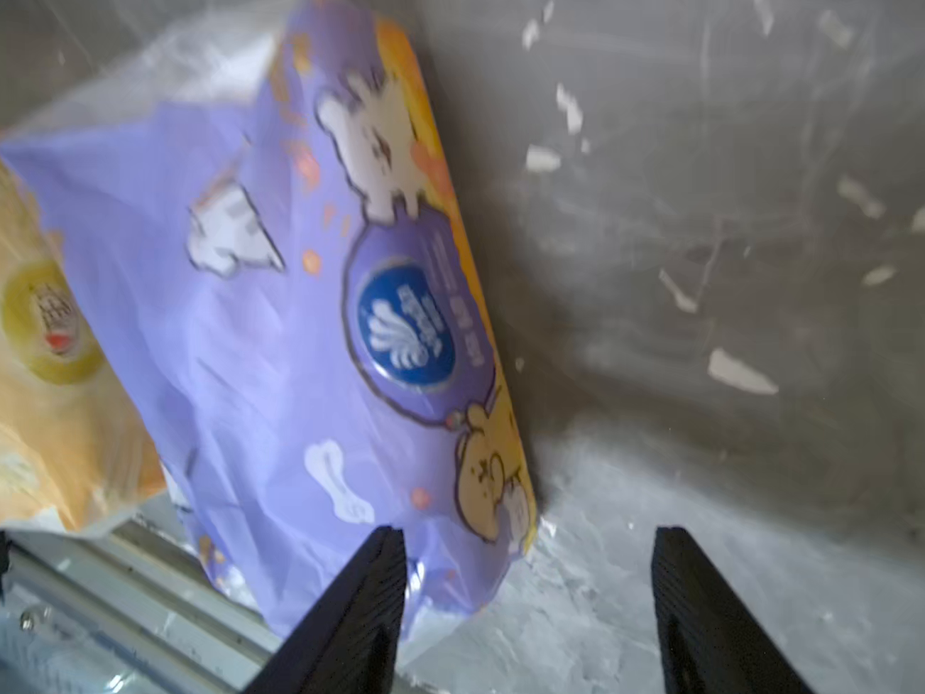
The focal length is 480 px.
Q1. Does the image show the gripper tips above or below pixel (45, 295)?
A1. below

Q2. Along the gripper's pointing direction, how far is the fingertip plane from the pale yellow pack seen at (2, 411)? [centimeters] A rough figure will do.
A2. 5 cm

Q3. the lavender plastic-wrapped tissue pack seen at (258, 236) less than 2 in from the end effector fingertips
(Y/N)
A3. N

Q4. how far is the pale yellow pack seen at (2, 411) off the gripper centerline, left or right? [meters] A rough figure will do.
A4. left by 0.16 m

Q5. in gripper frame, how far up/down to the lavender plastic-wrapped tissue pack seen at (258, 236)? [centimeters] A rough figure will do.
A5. up by 5 cm

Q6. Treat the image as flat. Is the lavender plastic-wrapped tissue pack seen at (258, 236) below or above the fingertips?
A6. above

